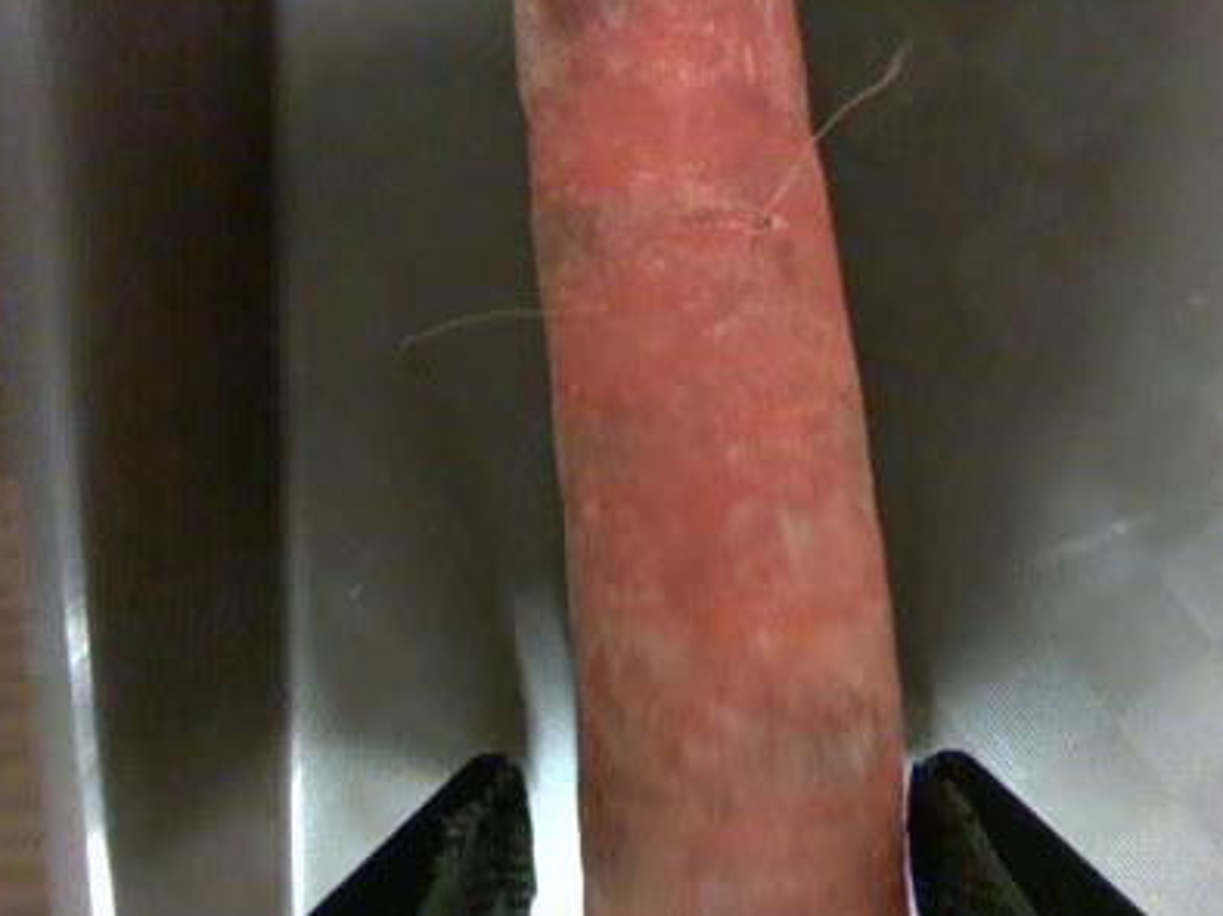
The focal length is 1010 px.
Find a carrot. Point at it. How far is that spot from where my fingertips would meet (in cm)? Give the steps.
Where the fingertips would meet: at (711, 805), depth ≈ 9.5 cm
Carrot: at (737, 681), depth ≈ 7.5 cm
Forward = object depth - fingertip depth = 7.5 - 9.5 = -2.0 cm
Right of the fingertips ≈ 0.2 cm
Down from the fingertips ≈ -1.6 cm
Distance = √(forward² + right² + down²) = √((-2.0)² + 0.2² + (-1.6)²) = 2.6 cm
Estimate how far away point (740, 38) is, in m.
0.07
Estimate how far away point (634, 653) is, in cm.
7.7
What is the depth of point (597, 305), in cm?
7.6
